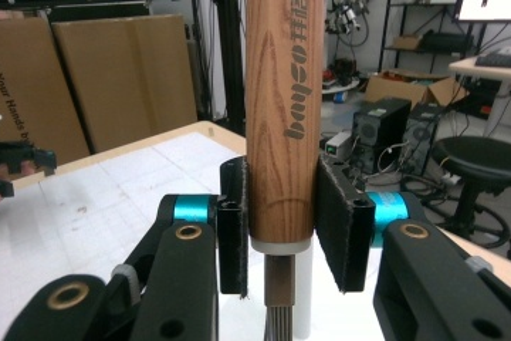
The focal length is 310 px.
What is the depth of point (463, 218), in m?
1.137
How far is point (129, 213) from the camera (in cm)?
53.6
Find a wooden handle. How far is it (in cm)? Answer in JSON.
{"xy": [284, 49], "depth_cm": 8.6}
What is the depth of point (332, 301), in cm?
34.6
